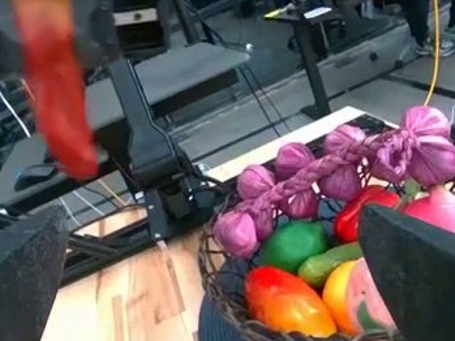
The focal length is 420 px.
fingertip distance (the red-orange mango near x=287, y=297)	31.7 cm
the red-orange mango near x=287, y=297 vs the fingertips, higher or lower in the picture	lower
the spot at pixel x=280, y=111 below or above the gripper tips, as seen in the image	above
